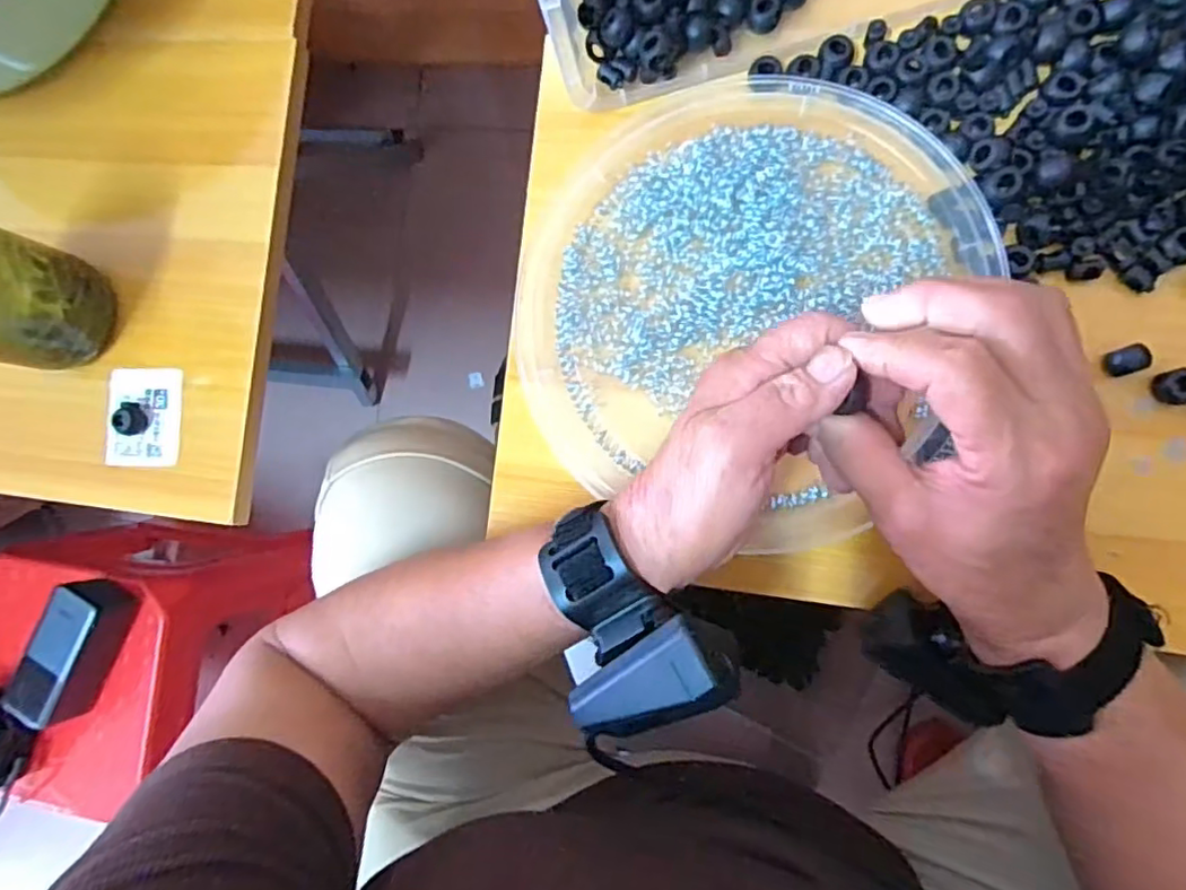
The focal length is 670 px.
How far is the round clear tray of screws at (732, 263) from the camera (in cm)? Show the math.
Edges: (835, 82), (604, 496)
Actual size ≈ 24.5 cm
Apparent size = sqrt((835 - 604)^2 + (496 - 82)^2) = 474 px
Depth = focal length * actual size / apparent size = 670 * 24.5 / 474 = 34.6 cm
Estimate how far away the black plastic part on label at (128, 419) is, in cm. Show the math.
Edges: (110, 418), (150, 418)
Actual size ≈ 2.4 cm
Apparent size = 150 - 110 = 40 px
Depth = focal length * actual size / apparent size = 670 * 2.4 / 40 = 40.2 cm
